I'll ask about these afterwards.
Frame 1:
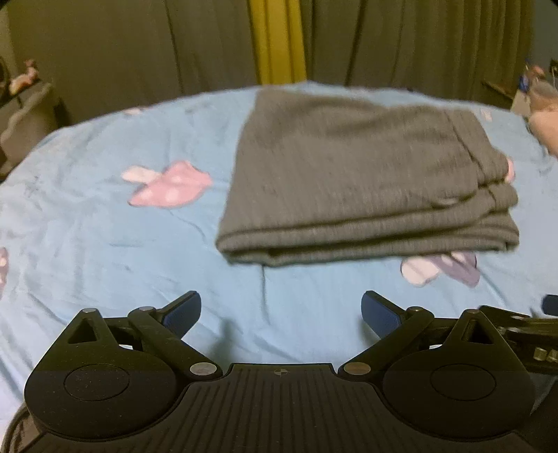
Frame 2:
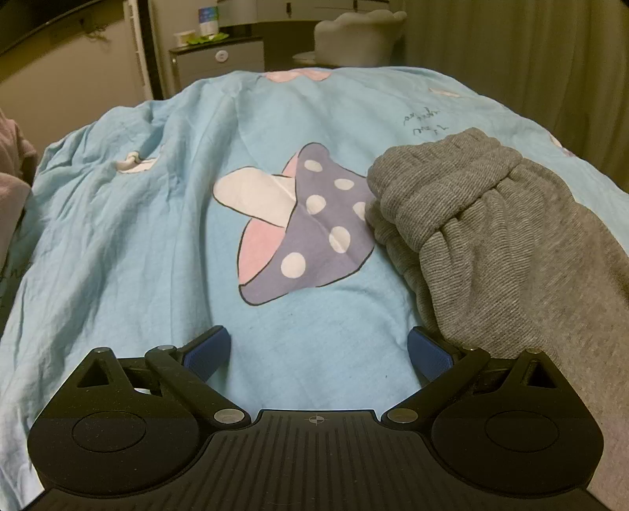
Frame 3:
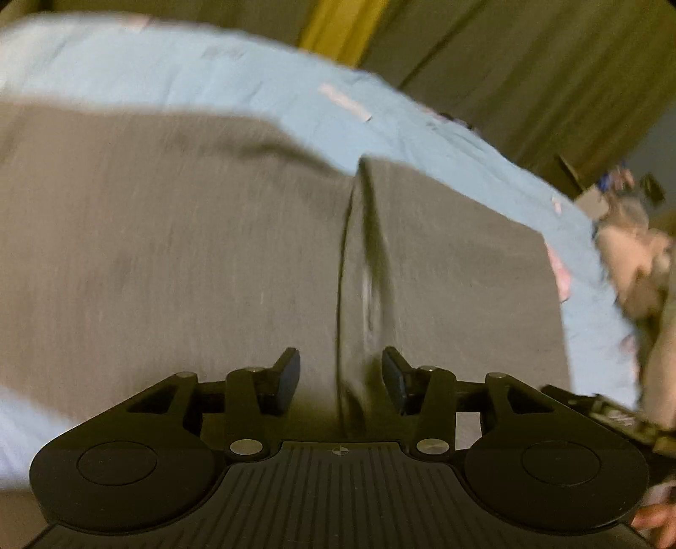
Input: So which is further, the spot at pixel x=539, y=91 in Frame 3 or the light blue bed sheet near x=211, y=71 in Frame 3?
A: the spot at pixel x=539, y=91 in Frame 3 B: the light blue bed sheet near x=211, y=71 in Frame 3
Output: A
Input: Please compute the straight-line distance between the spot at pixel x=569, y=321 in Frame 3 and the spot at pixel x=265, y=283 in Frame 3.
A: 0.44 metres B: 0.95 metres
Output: A
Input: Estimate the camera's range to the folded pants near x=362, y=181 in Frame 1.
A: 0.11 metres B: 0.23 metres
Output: B
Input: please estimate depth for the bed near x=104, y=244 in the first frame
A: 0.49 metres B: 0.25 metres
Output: B
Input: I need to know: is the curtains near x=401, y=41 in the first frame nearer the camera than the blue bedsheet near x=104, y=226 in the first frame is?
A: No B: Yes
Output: A
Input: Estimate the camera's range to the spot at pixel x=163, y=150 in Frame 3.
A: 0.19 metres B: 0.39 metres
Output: A
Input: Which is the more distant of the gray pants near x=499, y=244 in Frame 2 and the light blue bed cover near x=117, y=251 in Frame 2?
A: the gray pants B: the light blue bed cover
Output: B
